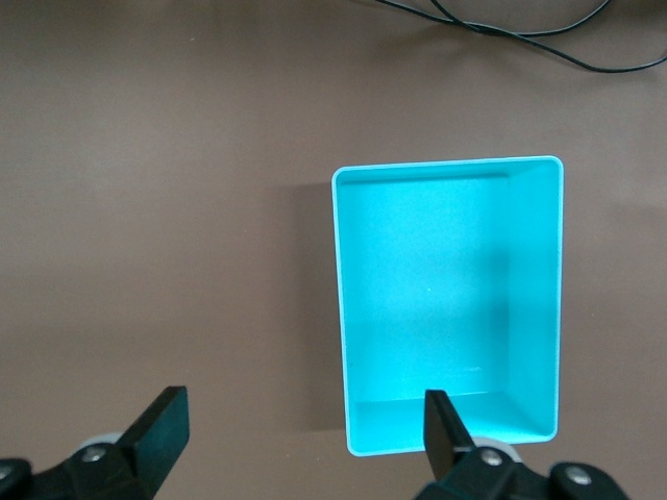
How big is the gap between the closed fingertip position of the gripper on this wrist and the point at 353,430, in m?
0.35

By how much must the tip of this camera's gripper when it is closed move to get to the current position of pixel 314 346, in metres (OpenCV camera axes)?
(-0.018, 0.067, 0.375)

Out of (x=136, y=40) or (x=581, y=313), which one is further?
(x=581, y=313)

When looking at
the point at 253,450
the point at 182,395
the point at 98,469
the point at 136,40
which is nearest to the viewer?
the point at 98,469

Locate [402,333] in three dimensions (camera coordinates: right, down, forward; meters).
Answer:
(0.089, 0.110, 0.540)

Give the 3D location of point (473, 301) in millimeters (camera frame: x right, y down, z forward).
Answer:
(183, 67, 537)

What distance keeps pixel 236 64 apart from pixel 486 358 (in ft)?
1.65

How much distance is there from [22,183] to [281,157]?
1.072ft

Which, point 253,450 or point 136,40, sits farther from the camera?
point 253,450

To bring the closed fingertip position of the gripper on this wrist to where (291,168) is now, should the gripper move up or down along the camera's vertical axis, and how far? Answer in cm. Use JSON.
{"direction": "up", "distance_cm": 16.5}

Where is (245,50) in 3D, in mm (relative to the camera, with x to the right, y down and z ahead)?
(-111, -246, 490)

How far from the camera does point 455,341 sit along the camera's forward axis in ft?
1.78

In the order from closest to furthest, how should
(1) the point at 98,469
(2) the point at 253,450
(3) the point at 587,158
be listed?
(1) the point at 98,469 → (3) the point at 587,158 → (2) the point at 253,450

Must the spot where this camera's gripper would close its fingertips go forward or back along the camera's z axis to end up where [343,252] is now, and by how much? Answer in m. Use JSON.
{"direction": "forward", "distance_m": 0.360}

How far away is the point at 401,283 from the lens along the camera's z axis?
531 millimetres

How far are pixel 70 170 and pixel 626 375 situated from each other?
31.16 inches

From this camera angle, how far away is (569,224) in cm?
53.0

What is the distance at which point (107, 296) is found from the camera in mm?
522

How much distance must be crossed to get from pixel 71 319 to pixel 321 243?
343 millimetres

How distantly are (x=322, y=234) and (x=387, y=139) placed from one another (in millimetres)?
146

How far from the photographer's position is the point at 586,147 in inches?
20.38

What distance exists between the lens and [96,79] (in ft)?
1.60

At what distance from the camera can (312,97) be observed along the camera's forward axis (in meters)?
0.50

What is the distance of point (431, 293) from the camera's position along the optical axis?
1.753 ft

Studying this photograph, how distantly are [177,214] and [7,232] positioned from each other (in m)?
0.22

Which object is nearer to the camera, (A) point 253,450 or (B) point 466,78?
(B) point 466,78

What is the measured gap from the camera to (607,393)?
561 millimetres
